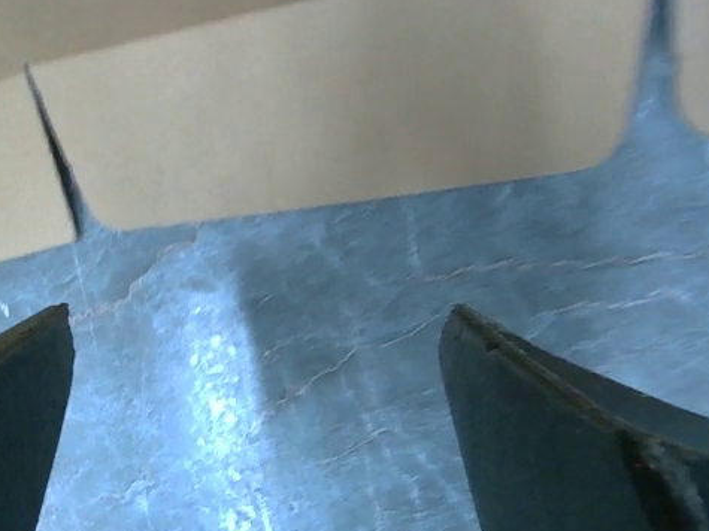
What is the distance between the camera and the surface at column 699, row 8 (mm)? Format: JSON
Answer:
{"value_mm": 176}
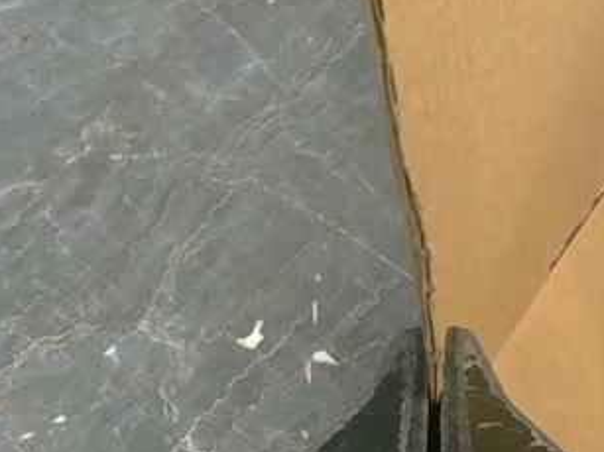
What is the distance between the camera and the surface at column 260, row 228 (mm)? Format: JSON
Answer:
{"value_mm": 315}
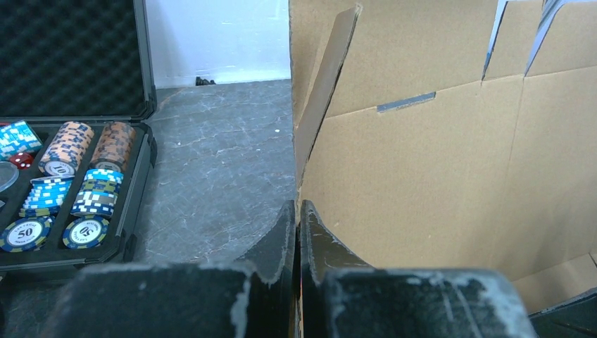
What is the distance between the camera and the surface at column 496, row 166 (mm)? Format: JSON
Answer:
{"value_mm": 211}
